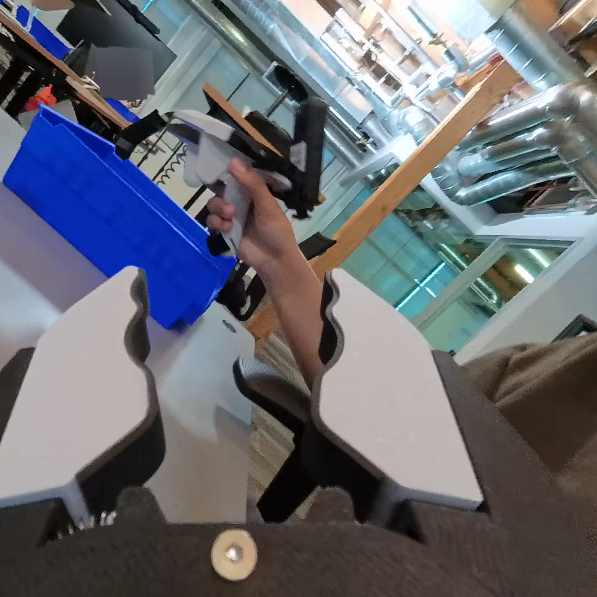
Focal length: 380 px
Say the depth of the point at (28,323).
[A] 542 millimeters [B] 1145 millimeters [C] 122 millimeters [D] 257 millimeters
[D] 257 millimeters
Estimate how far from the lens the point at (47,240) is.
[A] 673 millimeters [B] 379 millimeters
[B] 379 millimeters
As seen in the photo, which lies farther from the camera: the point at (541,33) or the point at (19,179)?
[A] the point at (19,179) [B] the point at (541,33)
[B] the point at (541,33)
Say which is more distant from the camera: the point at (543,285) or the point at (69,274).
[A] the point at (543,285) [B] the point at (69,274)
[A] the point at (543,285)
